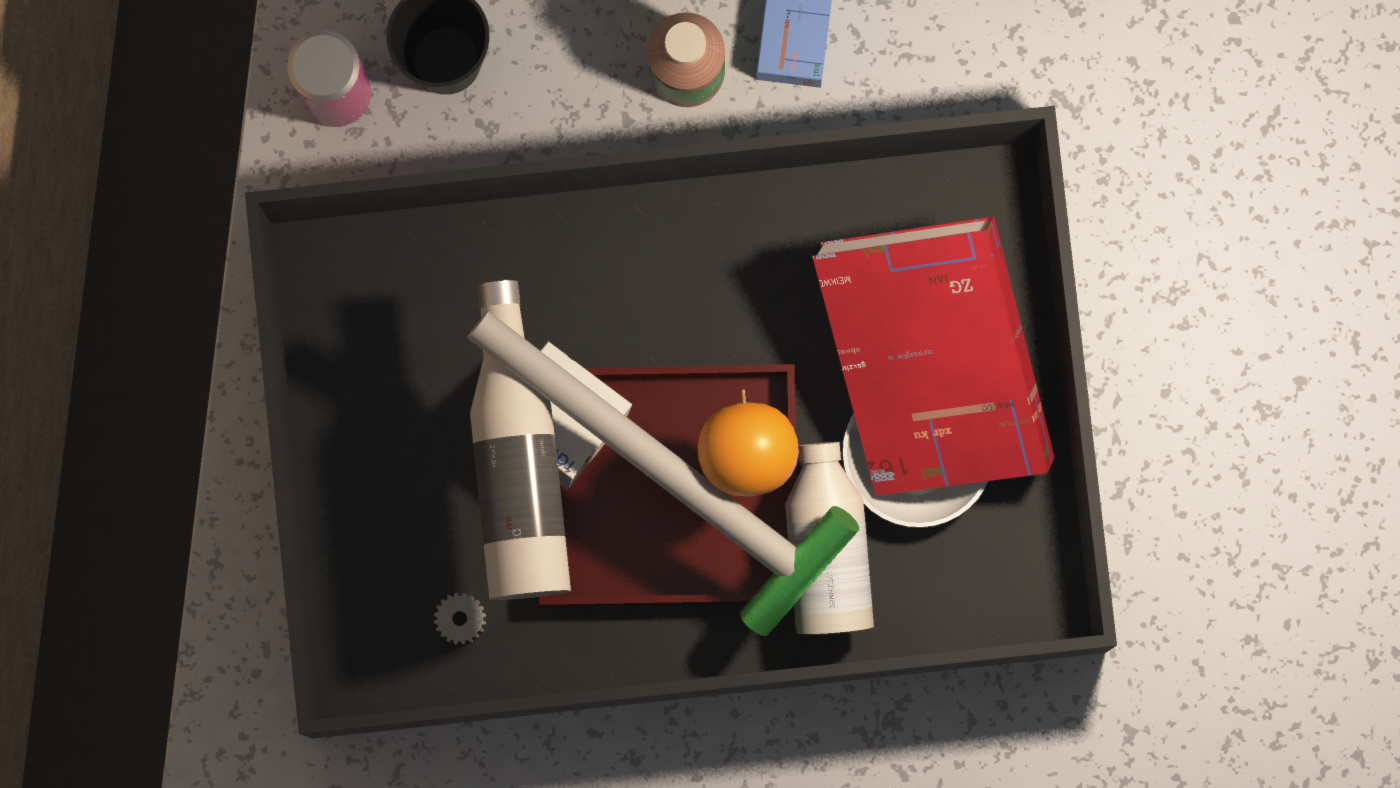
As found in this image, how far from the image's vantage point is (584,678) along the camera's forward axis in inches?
153.19

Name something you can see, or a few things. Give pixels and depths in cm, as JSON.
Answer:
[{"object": "bottle", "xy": [849, 569], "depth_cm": 382.3}, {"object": "book", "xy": [934, 356], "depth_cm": 381.2}]

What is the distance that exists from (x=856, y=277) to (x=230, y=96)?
998 millimetres

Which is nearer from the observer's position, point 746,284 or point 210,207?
point 746,284

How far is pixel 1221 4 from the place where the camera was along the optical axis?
3940 mm

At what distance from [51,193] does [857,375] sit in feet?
2.80

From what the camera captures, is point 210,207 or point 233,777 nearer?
point 233,777

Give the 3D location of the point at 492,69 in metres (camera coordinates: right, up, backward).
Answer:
(-0.158, 0.247, -3.939)

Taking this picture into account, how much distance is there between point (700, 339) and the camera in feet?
12.85

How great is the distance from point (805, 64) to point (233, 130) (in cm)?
87.7

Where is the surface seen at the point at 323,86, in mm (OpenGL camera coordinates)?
(-277, 226, -3803)

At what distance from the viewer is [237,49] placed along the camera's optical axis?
4.63 meters

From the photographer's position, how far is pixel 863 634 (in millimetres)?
3893

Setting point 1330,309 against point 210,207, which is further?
point 210,207

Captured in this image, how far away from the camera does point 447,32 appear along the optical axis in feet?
12.92

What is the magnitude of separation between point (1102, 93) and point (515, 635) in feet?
1.99

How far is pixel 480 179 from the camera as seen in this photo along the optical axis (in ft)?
12.51

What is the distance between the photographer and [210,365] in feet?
15.10
